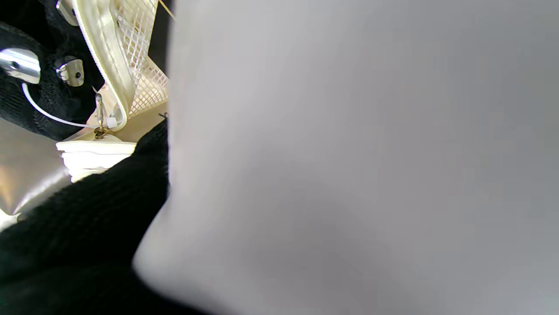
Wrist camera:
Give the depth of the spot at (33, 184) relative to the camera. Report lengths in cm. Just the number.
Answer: 45.1
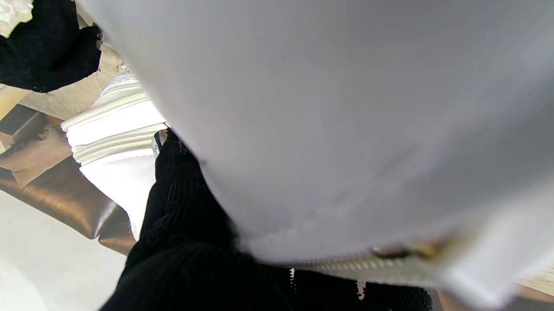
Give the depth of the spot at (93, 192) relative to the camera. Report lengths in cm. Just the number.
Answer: 52.2
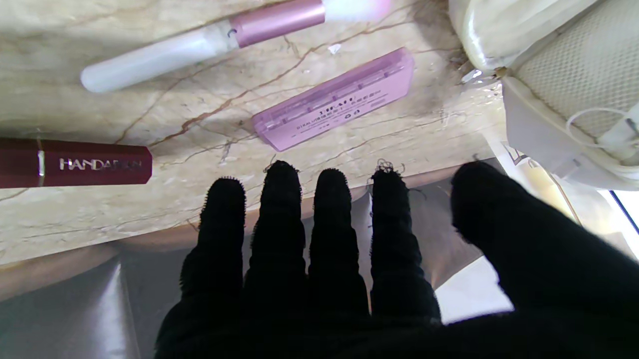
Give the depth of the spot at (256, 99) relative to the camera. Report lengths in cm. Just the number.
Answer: 18.1
